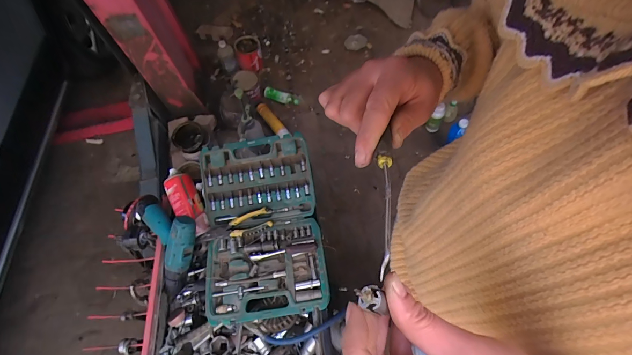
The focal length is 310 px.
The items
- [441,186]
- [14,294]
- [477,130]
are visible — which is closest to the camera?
[477,130]

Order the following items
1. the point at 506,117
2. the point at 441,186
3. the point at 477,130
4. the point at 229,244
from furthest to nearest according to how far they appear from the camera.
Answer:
the point at 229,244, the point at 441,186, the point at 477,130, the point at 506,117

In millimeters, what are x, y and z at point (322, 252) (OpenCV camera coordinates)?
(13, 156, 652)

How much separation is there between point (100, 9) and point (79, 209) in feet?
2.866

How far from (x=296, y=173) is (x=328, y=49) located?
1595 mm

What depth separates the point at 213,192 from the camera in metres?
0.699

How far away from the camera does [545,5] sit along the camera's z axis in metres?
0.226

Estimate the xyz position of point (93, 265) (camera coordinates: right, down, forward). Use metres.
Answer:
(-0.946, 0.374, 1.333)

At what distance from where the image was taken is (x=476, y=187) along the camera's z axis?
252 millimetres

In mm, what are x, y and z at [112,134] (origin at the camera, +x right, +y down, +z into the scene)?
(-971, -203, 1498)

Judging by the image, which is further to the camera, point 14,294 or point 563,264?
point 14,294

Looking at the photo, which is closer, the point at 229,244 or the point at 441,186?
the point at 441,186

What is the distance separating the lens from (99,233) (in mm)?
1375

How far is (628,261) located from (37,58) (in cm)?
175.1

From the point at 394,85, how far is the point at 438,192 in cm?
12.9

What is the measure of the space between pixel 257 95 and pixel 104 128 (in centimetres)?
74.0

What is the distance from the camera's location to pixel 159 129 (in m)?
1.420

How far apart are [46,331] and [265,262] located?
1.242 metres

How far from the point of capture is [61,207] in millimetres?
1375

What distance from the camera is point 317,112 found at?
174.4cm

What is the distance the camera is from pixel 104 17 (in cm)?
100.4

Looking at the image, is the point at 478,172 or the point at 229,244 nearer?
the point at 478,172

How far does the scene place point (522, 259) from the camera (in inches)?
8.68
